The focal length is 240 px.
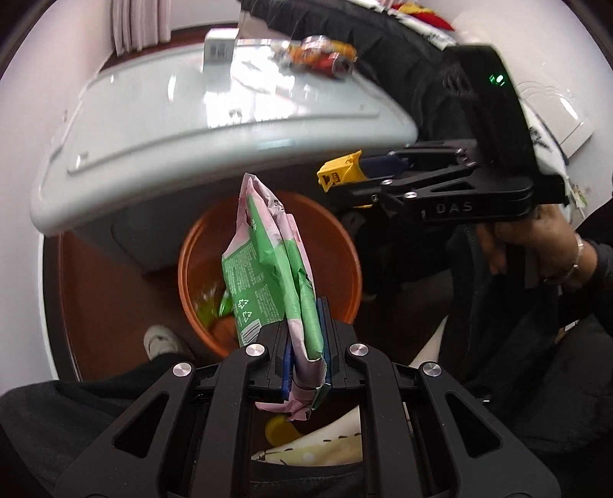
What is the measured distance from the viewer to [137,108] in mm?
251

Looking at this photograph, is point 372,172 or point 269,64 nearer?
point 372,172

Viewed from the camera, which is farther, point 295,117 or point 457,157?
point 295,117

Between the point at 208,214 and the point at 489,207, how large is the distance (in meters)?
0.311

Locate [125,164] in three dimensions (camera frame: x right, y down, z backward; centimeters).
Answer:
(-21.7, -10.1, -20.4)

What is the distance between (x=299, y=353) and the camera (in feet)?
0.280

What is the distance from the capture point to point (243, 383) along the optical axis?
2.43 inches

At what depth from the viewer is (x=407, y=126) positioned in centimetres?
37.3

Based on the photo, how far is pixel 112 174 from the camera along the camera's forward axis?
0.193 m

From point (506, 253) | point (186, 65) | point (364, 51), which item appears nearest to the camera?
point (506, 253)

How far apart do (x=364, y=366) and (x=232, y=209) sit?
30.3 cm

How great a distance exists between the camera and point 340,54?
0.363 metres

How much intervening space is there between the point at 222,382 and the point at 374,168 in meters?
0.190

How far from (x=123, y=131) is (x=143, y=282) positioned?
41.0 centimetres

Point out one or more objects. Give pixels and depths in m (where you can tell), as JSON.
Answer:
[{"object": "shoe", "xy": [160, 340]}, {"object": "orange bin", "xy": [340, 245], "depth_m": 0.340}, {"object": "black-draped bed", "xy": [401, 46]}]

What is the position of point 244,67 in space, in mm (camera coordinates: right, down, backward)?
(-129, -367, -356)

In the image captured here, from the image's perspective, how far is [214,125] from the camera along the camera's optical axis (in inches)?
10.27

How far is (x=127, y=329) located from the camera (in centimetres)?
44.4
